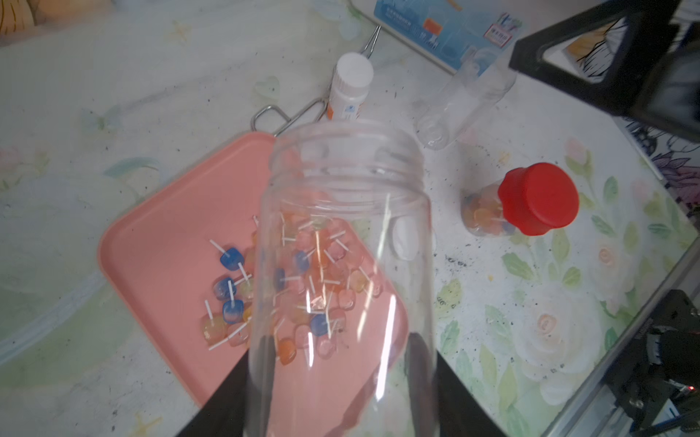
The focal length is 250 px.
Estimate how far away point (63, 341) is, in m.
0.239
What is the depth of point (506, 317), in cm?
32.2
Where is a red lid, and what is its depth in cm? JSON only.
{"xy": [538, 193], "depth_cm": 24.8}
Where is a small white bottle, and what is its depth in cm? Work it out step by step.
Pixel: (353, 76)
Edge pixels: (331, 83), (368, 93)
Size in pixels = sqrt((368 - 331)^2 + (93 - 83)^2) = 38 px
Real size: about 4.3 cm
Distance from the camera = focal length * real size / size in pixels = 250 * 4.3 / 38 = 28.3 cm
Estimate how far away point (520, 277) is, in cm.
33.8
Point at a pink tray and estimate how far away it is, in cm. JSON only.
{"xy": [156, 254], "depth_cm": 26.6}
